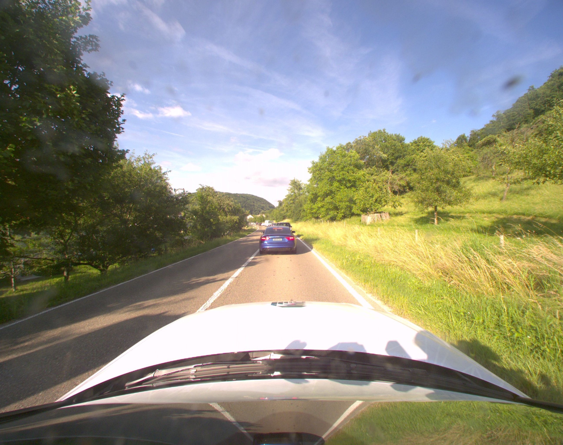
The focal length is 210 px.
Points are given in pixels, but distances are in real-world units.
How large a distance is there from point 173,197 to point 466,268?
13.0 metres

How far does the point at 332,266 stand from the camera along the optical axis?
730 centimetres

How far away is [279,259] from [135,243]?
281 inches

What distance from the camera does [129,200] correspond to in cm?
1034

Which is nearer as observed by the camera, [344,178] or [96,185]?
[96,185]

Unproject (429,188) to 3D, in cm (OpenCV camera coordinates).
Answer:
(961, -216, 1401)

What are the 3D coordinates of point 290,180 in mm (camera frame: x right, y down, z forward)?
(1643, -12184, 64155)

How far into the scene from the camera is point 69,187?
4928mm

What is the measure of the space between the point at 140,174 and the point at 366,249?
1166cm

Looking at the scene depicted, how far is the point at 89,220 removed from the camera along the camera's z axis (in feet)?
32.0

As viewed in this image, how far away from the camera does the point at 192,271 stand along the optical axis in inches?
265

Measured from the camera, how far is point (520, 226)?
32.5 ft

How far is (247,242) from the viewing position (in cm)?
1726

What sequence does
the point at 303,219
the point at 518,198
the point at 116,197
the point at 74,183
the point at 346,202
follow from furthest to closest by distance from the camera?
the point at 303,219 → the point at 346,202 → the point at 518,198 → the point at 116,197 → the point at 74,183

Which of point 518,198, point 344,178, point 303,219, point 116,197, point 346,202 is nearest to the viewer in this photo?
point 116,197

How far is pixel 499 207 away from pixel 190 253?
20561 millimetres

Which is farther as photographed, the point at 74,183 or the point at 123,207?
the point at 123,207

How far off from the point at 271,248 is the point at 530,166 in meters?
9.31

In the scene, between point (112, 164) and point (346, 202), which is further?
point (346, 202)

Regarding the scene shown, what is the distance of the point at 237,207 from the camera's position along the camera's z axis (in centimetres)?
3259

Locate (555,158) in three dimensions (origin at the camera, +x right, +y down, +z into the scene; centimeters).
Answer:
(841, -192, 657)

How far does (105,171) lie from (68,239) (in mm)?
7025

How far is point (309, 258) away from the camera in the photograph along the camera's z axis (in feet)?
29.8
